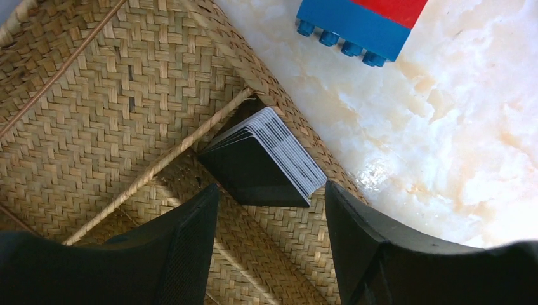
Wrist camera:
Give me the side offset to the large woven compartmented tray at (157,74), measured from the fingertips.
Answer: Left 8.4 cm
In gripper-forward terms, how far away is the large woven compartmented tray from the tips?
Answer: Around 8.8 cm
